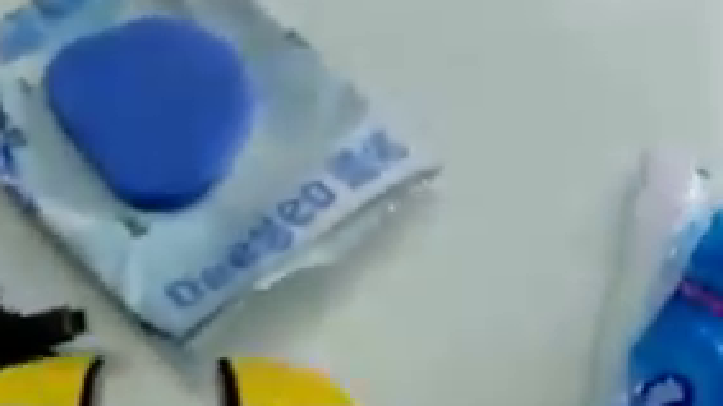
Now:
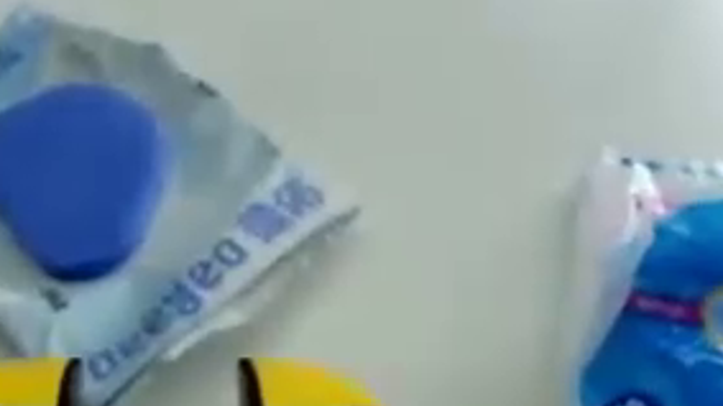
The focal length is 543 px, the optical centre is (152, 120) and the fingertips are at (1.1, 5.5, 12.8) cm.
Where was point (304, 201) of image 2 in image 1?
[389, 154]
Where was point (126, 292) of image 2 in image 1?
[210, 225]
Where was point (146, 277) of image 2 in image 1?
[232, 211]
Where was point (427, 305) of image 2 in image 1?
[496, 266]
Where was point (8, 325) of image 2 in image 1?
[83, 249]
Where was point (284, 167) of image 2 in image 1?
[371, 120]
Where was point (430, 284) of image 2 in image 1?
[500, 247]
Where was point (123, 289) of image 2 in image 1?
[207, 222]
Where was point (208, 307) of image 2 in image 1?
[298, 244]
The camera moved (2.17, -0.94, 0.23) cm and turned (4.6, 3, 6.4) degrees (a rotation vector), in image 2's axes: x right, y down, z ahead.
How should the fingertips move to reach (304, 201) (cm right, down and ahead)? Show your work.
Match in image 1: (389, 154)
Lens distortion: too large to triangulate
Depth by eye ≈ 16.1 cm
Right of the camera ≈ 4.7 cm
Down from the camera ≈ 2.5 cm
From the fingertips = (right, down, depth) - fingertips = (4.7, 2.5, 16.1) - (1.1, 5.5, 12.8) = (3.6, -3.0, 3.3) cm
If I closed now, would that point be between the fingertips? no
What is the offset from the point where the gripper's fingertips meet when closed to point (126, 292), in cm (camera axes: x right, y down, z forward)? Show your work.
Match in image 1: (210, 225)
Lens distortion: small
With the camera's turn undone = (210, 225) rotated by (-4.6, -3, -6.4) degrees = (196, 265)
Disparity in x = 196 - 126 = 70 px
Pixels from centre = 196 - 152 = 44 px
Depth = (focal length · move right - pixels from centre · move ahead) / disparity = (543 · 2.17 - 44 · 0.23) / 70 = (1178.31 - 10.12) / 70 = 1168.19 / 70 = 16.7 cm
Right of the camera ≈ -0.8 cm
Down from the camera ≈ 5.5 cm
From the fingertips = (right, down, depth) - fingertips = (-0.8, 5.5, 16.7) - (1.1, 5.5, 12.8) = (-1.9, 0.0, 3.9) cm
If I closed now, would that point be between the fingertips? no
